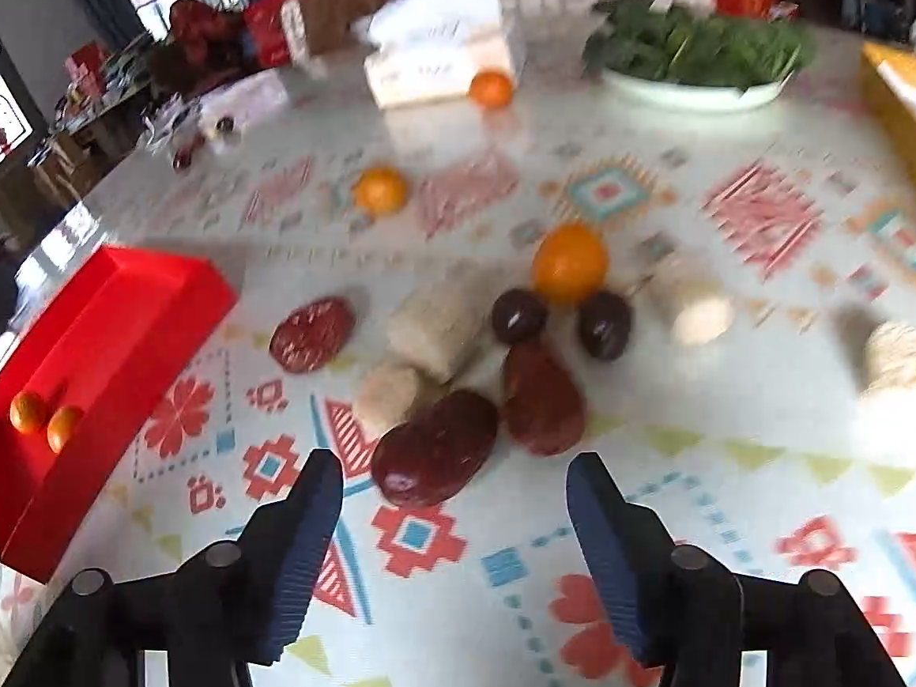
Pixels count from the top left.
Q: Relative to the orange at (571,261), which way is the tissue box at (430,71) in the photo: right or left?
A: left
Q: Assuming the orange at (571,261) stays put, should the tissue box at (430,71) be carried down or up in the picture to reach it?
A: down
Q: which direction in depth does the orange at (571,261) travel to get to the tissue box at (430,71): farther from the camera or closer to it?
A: farther
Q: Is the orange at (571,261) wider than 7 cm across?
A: No.
